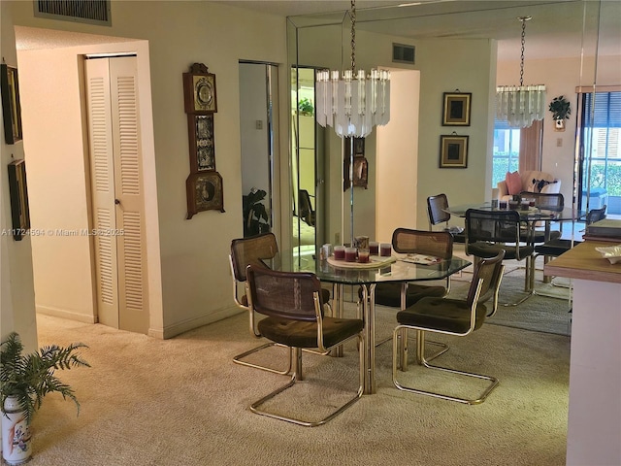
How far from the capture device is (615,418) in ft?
8.59

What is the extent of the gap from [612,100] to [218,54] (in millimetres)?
2785

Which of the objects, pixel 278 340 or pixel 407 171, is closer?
pixel 278 340

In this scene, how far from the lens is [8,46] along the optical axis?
327cm

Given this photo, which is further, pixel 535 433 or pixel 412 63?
pixel 412 63

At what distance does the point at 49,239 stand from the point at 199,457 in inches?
113

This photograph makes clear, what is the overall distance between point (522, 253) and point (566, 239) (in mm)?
319

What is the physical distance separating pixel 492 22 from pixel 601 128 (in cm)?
107

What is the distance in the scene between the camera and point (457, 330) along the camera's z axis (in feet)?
11.7

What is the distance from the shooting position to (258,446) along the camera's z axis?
3.23m

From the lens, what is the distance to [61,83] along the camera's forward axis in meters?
5.01

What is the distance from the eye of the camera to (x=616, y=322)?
8.34ft

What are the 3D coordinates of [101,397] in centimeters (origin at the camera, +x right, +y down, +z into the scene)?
(-118, 93, 382)

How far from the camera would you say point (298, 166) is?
5844 millimetres

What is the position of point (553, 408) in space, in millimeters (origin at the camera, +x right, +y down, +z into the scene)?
(1297, 935, 3604)

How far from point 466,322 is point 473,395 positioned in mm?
484

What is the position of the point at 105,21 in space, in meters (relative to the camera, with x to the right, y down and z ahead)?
(-1.28, -1.31, 4.20)

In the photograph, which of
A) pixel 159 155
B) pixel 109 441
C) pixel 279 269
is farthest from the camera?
pixel 159 155

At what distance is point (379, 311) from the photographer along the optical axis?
17.9ft

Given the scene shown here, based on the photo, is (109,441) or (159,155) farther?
(159,155)

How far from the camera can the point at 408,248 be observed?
14.6 ft

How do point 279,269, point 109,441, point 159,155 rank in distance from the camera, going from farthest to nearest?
point 159,155 → point 279,269 → point 109,441

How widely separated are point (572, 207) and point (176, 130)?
280cm
